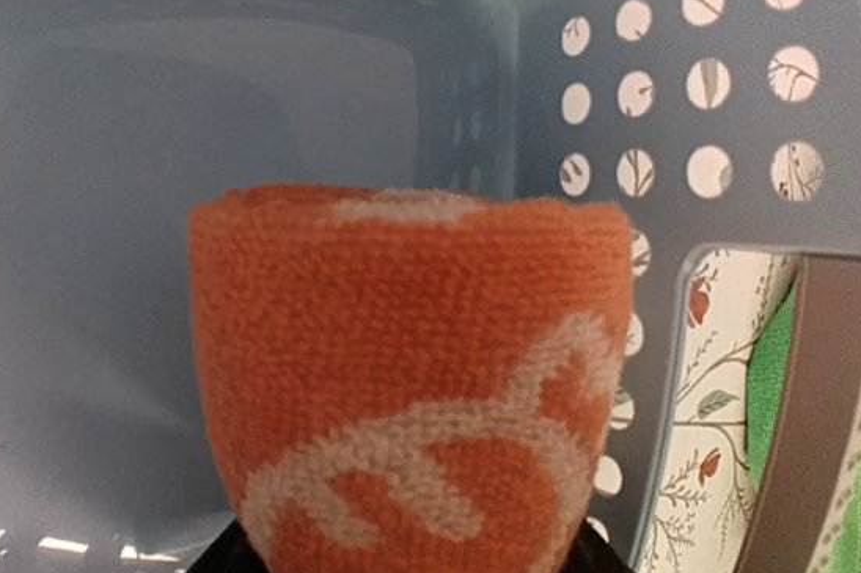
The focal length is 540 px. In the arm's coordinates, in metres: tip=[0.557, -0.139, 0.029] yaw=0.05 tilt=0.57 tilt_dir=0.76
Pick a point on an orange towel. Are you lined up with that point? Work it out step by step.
Orange towel: at (410, 349)
Going straight down, the gripper lands at: (368, 479)
Gap right in the picture ≈ -0.017 m, ignoring height (the point only appears right of the landing spot because of the viewpoint)
Gap up in the picture ≈ 0.047 m
Picture right, in the arm's axes = (cos(yaw), sin(yaw)) = (cos(0.05), sin(0.05)) = (0.999, 0.050)
Picture up, in the arm's axes = (-sin(yaw), cos(yaw)) = (-0.050, 0.999)
Move = gap right × picture right + gap up × picture up = -0.017 × (0.999, 0.050) + 0.047 × (-0.050, 0.999) = (-0.019, 0.046) m
Goal = tip + move = (0.557, -0.139) + (-0.019, 0.046) = (0.538, -0.093) m
Length of the move = √((-0.019)² + 0.046²) = 0.050 m
Lined up (within 0.02 m)? 0.050 ≥ 0.02, so no
